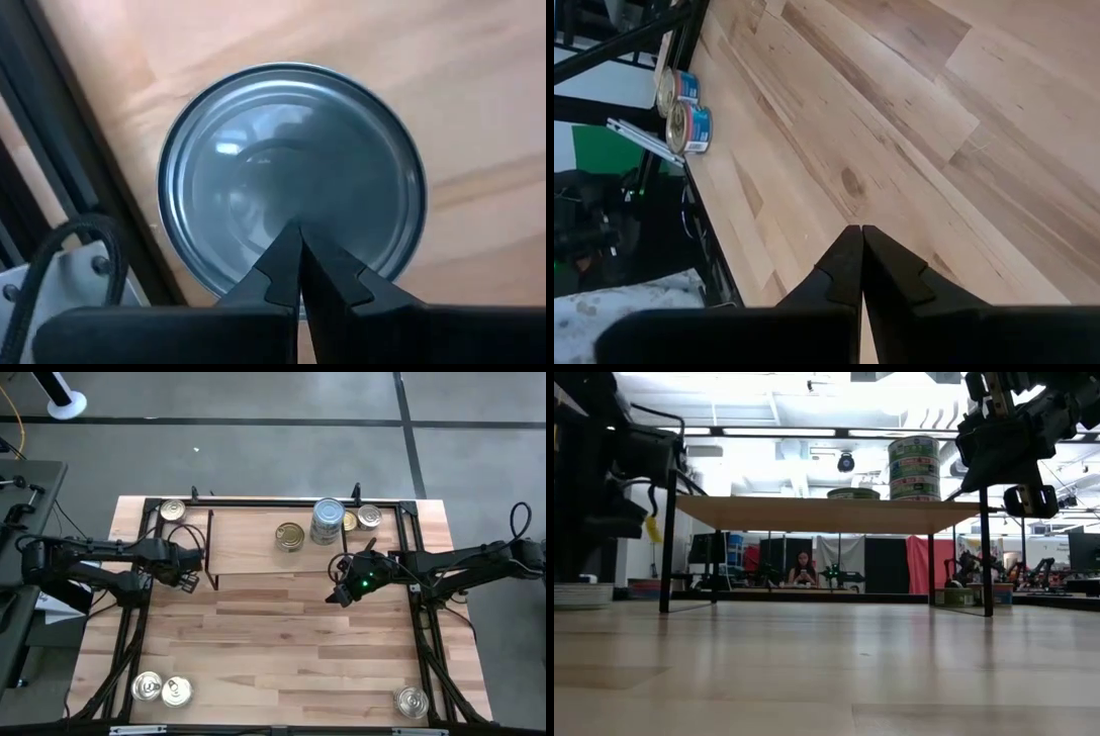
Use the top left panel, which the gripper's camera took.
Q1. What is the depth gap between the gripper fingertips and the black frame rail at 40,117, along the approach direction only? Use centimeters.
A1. About 3.1 cm along the axis.

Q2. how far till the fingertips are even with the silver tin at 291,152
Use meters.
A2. About 0.014 m along the axis.

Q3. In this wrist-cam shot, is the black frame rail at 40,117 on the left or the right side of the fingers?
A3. Going by the photo, left.

